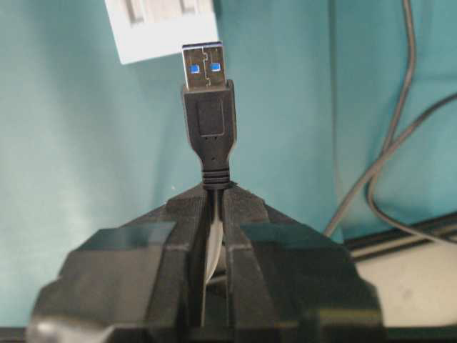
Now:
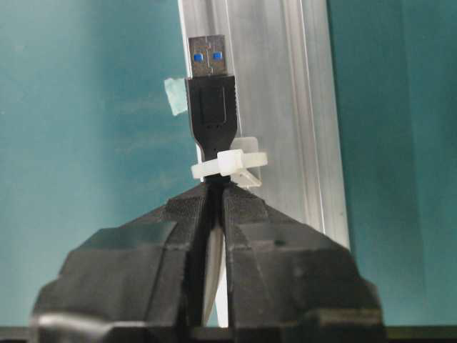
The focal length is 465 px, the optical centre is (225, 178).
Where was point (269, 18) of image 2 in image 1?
out of view
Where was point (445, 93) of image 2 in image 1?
out of view
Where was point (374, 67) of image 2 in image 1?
out of view
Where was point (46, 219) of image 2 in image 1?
out of view
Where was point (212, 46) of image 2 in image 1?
moved
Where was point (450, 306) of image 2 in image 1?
[288, 15]
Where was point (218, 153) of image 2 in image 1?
moved
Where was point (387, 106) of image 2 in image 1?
out of view
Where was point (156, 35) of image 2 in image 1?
out of view
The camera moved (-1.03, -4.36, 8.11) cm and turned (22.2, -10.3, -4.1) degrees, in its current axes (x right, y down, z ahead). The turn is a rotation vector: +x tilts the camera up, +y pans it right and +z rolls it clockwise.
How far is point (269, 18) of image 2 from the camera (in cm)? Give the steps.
Match in image 1: out of view, so can't triangulate
Depth by eye ≈ 19.7 cm
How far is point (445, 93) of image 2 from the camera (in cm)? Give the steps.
Match in image 1: out of view, so can't triangulate
Depth by eye ≈ 21.9 cm
